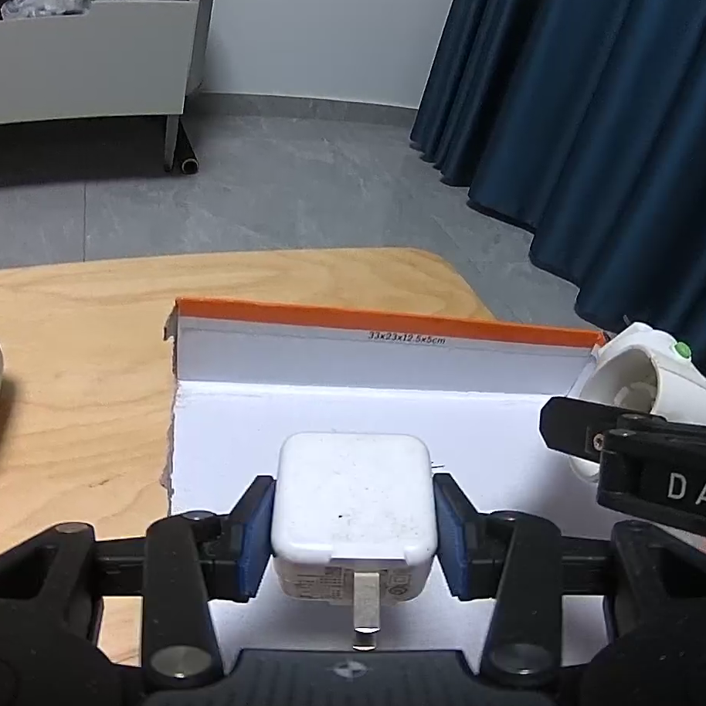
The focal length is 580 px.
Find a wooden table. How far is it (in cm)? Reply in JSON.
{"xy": [71, 310], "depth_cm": 28.6}
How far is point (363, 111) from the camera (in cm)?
161.5
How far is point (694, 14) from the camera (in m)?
0.80
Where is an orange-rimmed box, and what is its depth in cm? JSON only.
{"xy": [388, 325], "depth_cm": 26.8}
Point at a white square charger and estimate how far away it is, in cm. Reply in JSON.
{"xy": [353, 507], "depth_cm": 12.7}
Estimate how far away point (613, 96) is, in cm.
98.9
